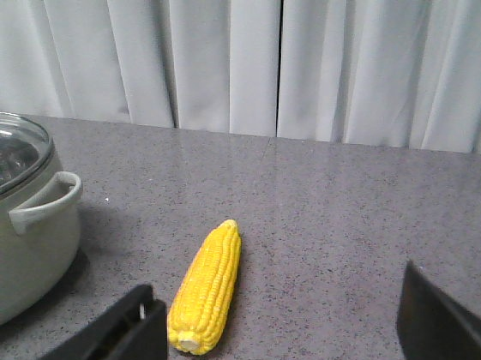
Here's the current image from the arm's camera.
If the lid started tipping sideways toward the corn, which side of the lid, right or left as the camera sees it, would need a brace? right
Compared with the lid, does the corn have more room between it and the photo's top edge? yes
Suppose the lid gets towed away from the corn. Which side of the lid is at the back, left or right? right
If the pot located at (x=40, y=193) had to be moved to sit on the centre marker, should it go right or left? right
